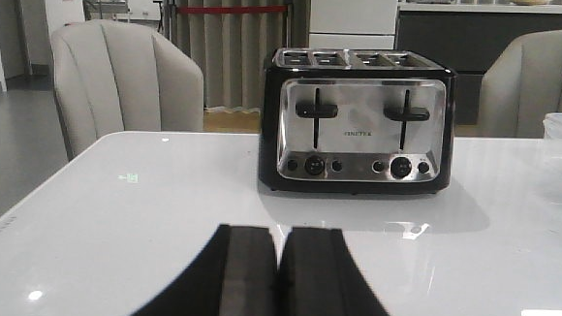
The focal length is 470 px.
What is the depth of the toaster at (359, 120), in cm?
61.3
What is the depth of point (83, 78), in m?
1.54
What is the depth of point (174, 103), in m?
1.68
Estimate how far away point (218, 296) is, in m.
0.09
